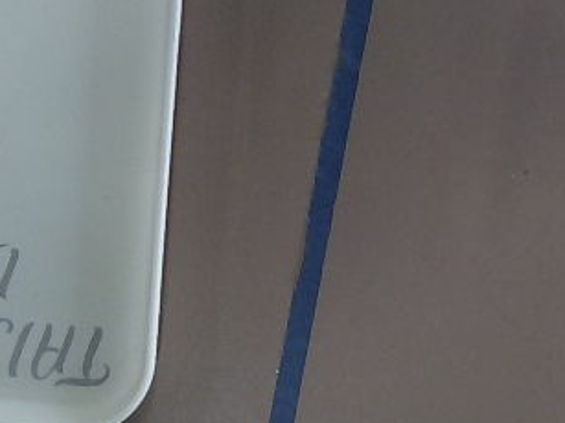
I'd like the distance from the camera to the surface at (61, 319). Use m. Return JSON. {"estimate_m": 0.34}
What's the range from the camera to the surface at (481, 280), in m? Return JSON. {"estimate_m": 0.35}
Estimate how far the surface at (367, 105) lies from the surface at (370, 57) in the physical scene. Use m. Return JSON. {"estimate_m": 0.02}
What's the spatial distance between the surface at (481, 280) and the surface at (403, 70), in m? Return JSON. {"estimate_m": 0.09}
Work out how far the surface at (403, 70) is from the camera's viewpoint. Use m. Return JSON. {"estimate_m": 0.34}
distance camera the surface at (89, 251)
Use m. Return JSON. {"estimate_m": 0.34}
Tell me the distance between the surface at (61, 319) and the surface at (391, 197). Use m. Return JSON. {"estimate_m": 0.14}
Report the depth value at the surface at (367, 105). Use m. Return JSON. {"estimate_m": 0.34}
